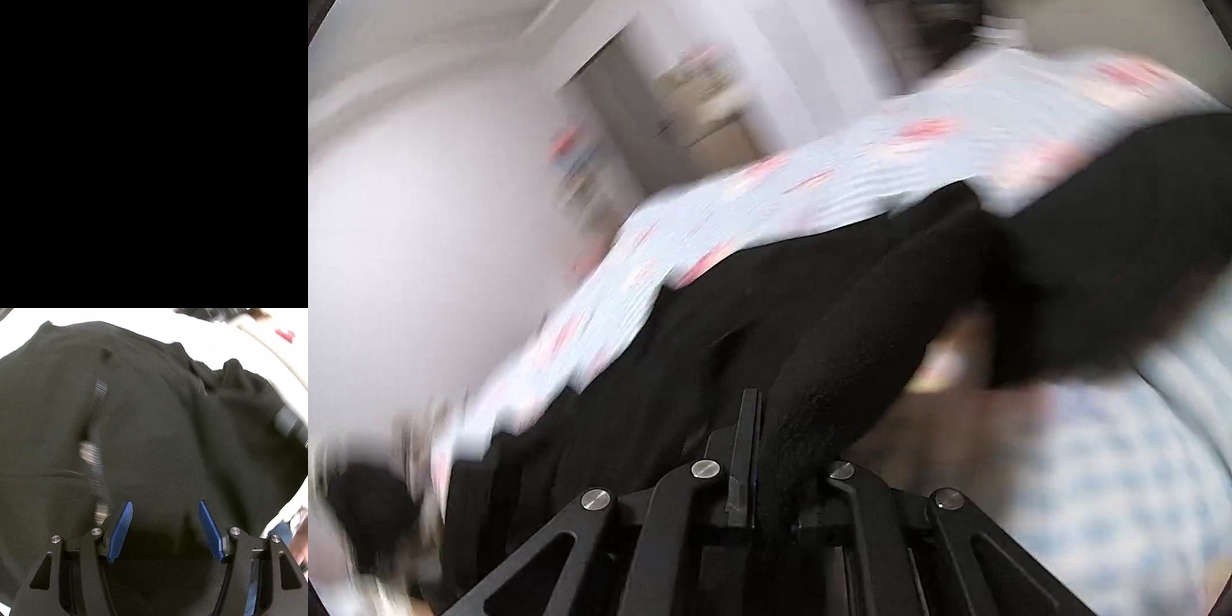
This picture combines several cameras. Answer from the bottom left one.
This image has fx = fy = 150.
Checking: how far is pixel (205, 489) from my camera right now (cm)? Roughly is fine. Roughly 15 cm from the viewpoint.
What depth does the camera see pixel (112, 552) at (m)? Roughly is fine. Maybe 0.06 m.
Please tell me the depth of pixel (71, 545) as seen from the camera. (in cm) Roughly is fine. It's roughly 7 cm from the lens.
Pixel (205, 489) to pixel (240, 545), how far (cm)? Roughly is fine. They're about 9 cm apart.
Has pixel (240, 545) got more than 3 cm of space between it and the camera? Yes
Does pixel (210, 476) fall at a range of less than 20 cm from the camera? Yes
